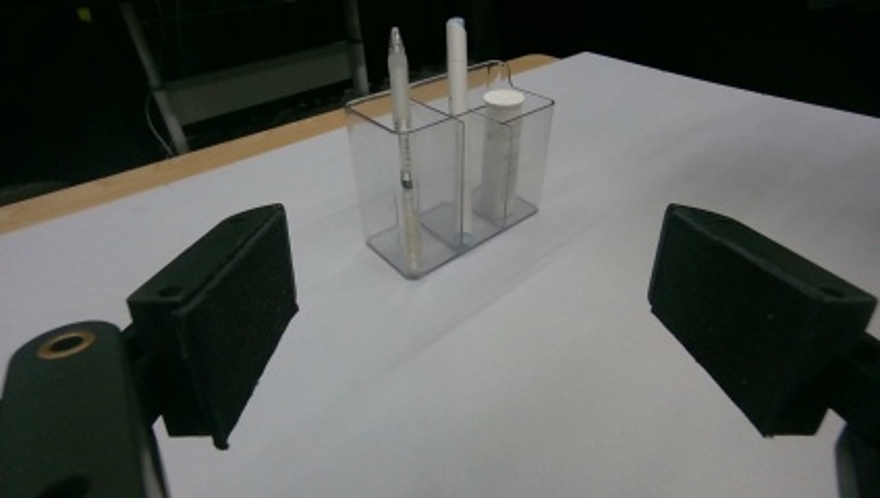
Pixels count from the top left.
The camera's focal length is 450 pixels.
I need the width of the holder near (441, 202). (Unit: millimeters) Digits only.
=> 131
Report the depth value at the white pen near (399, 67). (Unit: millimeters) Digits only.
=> 268
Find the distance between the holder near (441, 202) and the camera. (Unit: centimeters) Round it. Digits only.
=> 27
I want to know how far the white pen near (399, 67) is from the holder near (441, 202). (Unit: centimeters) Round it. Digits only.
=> 8
